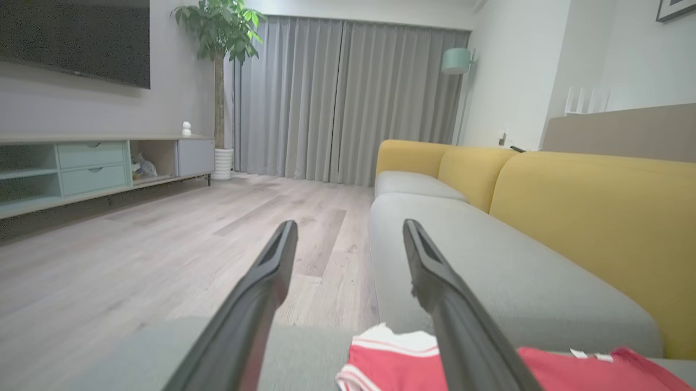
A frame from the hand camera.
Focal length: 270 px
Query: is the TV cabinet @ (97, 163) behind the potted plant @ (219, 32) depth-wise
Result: No
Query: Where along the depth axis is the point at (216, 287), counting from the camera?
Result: 106 cm
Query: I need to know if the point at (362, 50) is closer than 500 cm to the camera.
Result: Yes
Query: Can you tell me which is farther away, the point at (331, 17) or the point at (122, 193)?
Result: The point at (331, 17)
